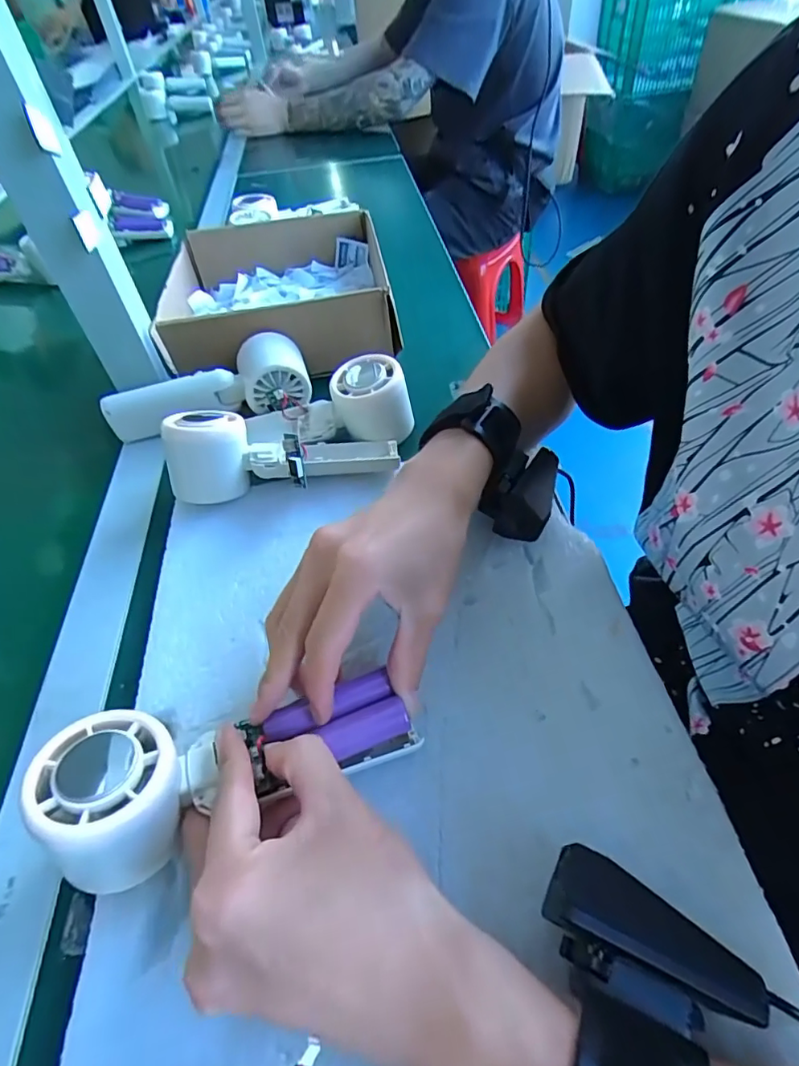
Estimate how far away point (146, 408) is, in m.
0.429
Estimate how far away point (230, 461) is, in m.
0.355
